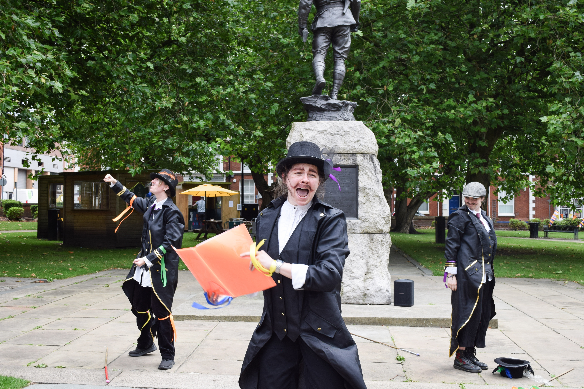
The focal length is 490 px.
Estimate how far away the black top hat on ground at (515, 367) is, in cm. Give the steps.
Endpoints: (494, 368), (533, 373)
Actual size ≈ 36.4 cm
Size in pixels = sqrt((533 - 494)^2 + (373 - 368)^2) = 39 px
Distance = focal length * actual size / size in pixels = 490 * 36.4 / 39 = 457.3 cm
